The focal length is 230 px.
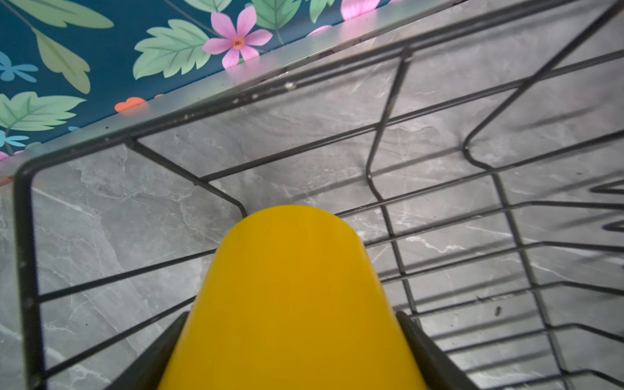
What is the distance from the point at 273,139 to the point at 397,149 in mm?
108

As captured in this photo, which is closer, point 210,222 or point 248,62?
point 210,222

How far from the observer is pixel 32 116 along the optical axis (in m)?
0.194

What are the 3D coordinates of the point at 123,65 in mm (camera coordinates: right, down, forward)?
(-165, -107, 186)

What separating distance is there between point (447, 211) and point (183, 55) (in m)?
0.263

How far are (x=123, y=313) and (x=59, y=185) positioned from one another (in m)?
0.135

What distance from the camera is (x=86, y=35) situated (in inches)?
6.14

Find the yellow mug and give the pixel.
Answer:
(293, 299)

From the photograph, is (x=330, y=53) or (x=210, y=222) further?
(x=330, y=53)

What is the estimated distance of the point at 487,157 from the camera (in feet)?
0.634

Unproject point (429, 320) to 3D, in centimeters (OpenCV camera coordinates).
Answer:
(9.0, 9.1, 18.1)

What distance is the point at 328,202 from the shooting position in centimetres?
19.3

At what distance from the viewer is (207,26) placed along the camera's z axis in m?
0.185

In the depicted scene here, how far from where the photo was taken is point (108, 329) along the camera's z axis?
0.610 ft

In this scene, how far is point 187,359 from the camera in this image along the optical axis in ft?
0.189

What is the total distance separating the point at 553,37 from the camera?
0.667 feet

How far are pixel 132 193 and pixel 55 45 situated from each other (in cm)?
11.5
